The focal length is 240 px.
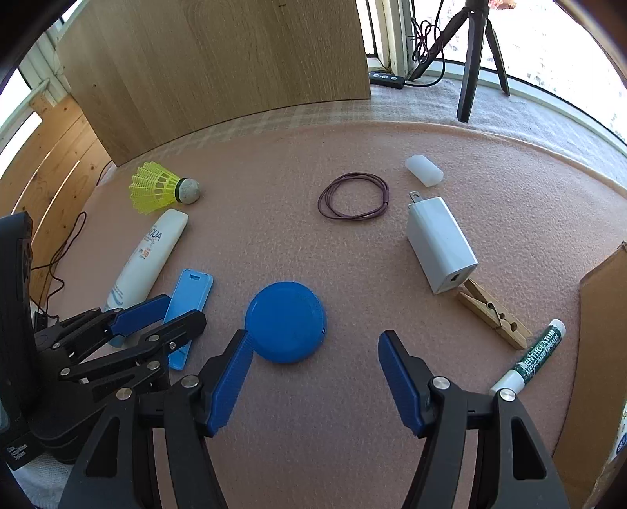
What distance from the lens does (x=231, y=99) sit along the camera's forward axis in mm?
267

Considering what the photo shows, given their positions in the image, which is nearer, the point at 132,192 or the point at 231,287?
the point at 231,287

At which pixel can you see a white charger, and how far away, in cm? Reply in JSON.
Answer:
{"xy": [441, 243], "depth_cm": 11.4}

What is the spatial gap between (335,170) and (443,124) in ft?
0.469

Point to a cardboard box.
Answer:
(600, 333)

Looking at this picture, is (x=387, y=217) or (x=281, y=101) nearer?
(x=387, y=217)

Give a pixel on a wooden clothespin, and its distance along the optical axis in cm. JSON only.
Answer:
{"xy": [494, 313], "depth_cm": 11.1}

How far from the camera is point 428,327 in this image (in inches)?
5.12

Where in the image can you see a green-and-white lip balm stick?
(533, 356)

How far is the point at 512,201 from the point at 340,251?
15.7cm

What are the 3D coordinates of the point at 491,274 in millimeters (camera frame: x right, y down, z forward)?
(119, 2, 131)

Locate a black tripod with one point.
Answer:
[474,51]

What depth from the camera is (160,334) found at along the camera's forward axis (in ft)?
0.398

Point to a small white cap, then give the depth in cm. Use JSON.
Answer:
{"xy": [423, 170], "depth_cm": 16.6}

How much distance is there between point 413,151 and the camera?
0.620 ft

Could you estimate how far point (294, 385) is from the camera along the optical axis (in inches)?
5.27

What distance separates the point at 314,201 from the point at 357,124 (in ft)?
0.379

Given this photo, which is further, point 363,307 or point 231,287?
point 231,287

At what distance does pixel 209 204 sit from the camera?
218mm

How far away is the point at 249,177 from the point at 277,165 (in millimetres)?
30

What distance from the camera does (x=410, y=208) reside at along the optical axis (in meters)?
0.130

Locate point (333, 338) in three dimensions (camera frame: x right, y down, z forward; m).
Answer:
(0.011, 0.040, 0.141)

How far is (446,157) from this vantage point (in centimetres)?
17.9
